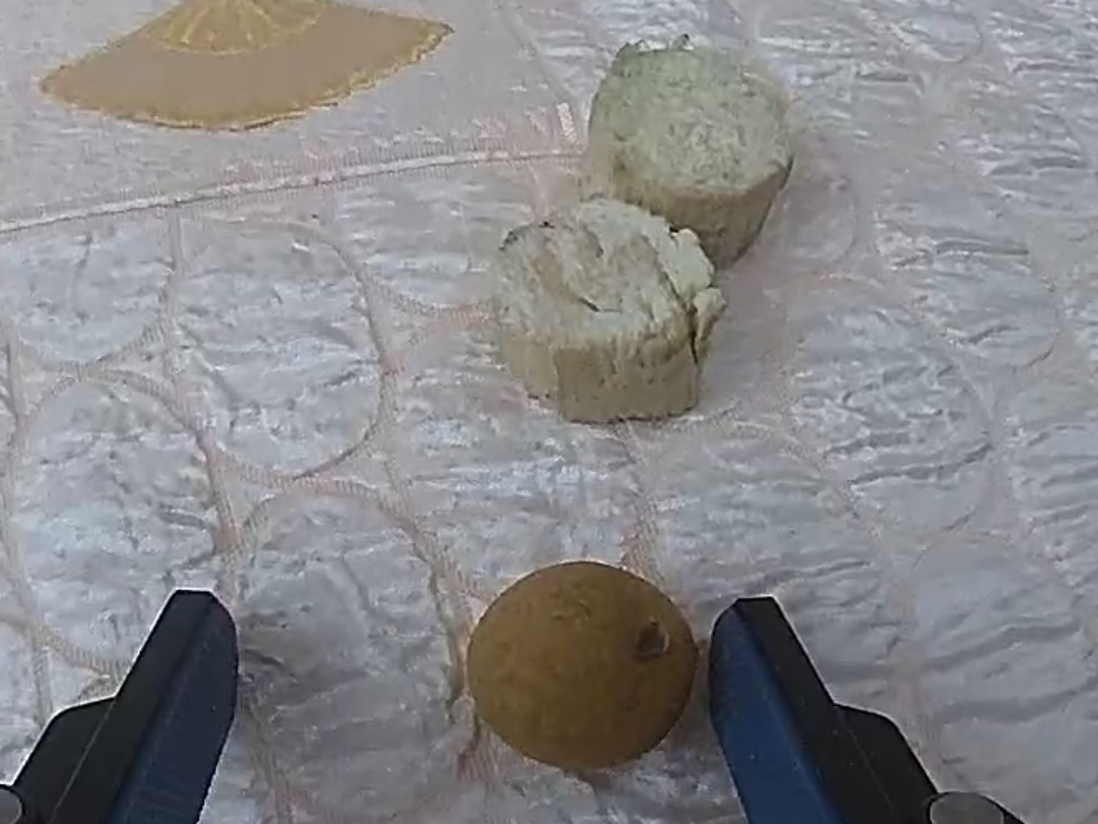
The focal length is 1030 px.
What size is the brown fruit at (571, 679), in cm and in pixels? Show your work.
Physical size ≈ 2.4 cm
Endpoints: (520, 755), (642, 578)
Size in the image = √((642 - 520)² + (755 - 578)²) = 215 px
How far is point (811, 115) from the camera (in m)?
0.175
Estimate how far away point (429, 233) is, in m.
0.159
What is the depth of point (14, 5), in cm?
19.1
